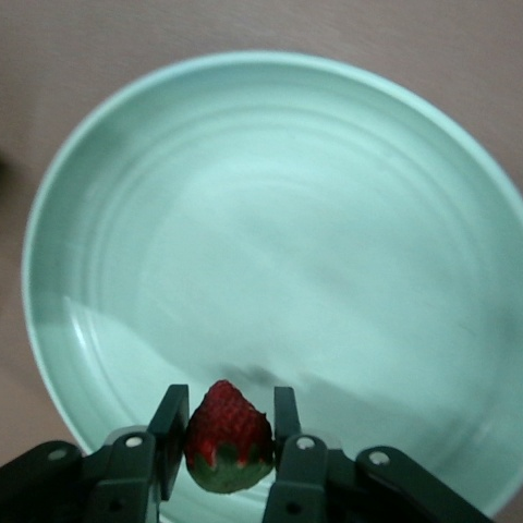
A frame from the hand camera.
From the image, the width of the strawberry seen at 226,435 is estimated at 0.031 m.
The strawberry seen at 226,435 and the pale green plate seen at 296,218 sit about 0.078 m from each other.
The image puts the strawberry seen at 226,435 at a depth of 0.132 m.
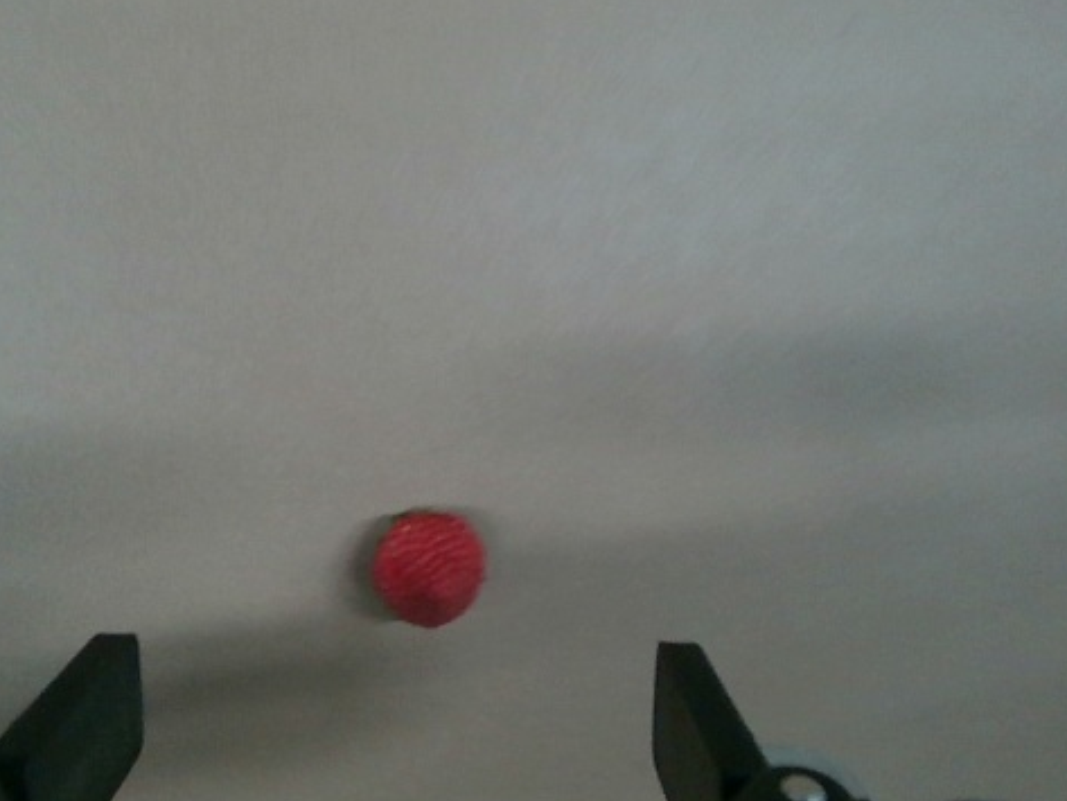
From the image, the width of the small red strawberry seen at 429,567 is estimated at 0.030 m.
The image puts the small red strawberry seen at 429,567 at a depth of 0.236 m.
